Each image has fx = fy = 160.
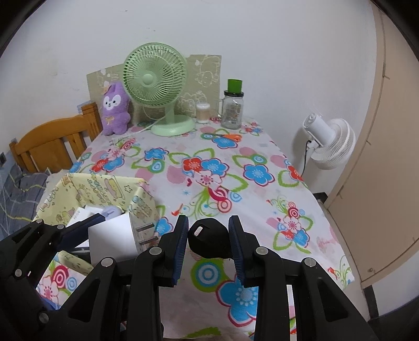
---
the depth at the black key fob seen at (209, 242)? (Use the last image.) 11 cm
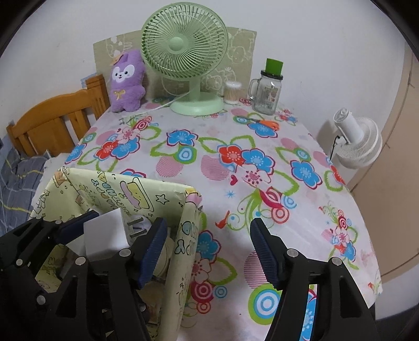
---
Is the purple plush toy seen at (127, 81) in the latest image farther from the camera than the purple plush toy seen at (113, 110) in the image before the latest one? nope
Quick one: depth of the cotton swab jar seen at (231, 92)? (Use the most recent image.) 47 cm
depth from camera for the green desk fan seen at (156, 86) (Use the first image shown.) 39 cm
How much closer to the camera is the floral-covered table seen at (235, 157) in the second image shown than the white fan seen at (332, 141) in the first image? 25 cm
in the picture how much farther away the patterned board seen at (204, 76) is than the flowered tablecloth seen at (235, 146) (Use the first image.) 8 cm
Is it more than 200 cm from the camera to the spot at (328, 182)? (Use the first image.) nope
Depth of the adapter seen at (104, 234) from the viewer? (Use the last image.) 11 cm
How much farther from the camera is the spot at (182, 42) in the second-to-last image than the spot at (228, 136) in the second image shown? 8 cm
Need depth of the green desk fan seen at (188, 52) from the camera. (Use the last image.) 27 cm
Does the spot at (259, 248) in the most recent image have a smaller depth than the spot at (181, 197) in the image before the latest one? yep
